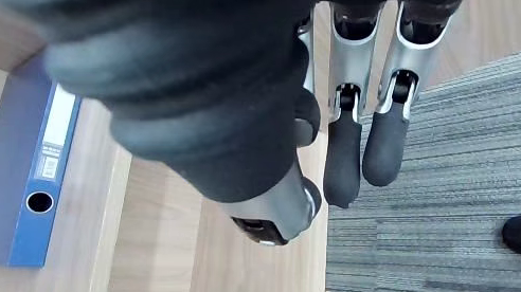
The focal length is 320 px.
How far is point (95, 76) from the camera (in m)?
0.046
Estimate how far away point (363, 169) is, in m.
0.127
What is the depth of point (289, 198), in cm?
8.6
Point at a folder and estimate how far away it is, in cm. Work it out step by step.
Position in the image: (14, 210)
Opposite edges: (1, 264), (44, 72)
Size in pixels = √((44 - 1)² + (264 - 72)²) = 197 px
Actual size ≈ 23.6 cm
Distance = focal length × actual size / size in pixels = 320 × 23.6 / 197 = 38.3 cm
